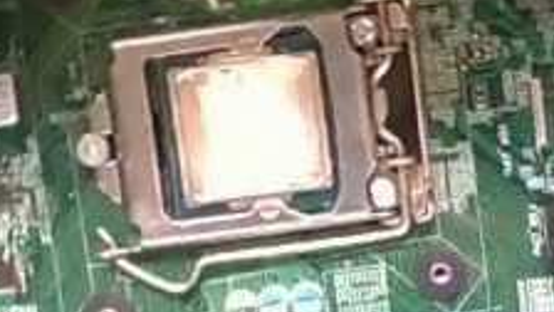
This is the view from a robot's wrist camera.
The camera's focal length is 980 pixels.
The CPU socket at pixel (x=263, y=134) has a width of 5.0 cm.
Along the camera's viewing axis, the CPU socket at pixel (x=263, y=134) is 21.2 cm out.
